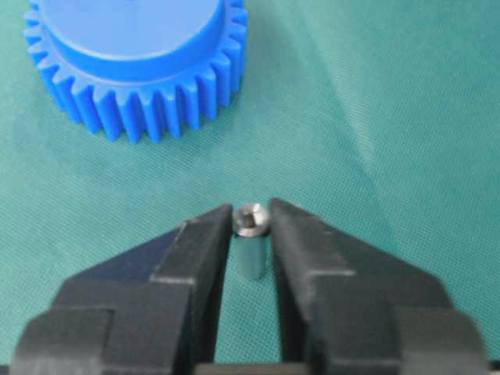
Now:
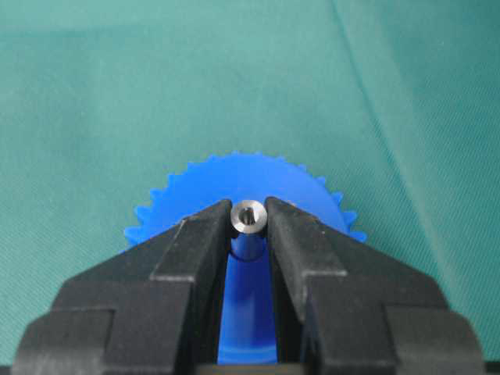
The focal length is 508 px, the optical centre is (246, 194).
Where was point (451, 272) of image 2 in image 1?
[340, 38]
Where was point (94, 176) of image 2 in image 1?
out of view
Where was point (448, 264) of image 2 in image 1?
[339, 33]
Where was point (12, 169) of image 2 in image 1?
out of view
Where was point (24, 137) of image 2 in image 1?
out of view
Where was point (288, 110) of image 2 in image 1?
out of view
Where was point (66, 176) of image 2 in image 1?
out of view
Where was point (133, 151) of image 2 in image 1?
out of view
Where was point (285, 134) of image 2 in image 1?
out of view
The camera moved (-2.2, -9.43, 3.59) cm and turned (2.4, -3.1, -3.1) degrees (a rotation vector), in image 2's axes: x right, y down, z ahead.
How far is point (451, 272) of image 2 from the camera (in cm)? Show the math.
Match in image 1: (340, 38)
Lens distortion: small
Corrected for the turn = (340, 38) rotated by (-2.4, 3.1, 3.1) degrees = (375, 65)
Shift in y = 65 - 272 = -207 px
Pixels from centre = 65 - 194 = -129 px
Depth = (focal length * move down - pixels from centre * move ahead) / shift = (508 * (-9.43) - (-129) * 3.59) / (-207) = (-4790.44 - (-463.11)) / (-207) = -4327.33 / (-207) = 20.9 cm
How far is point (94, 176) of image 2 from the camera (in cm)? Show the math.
Match in image 1: out of view, so can't triangulate
Estimated depth: about 23.2 cm
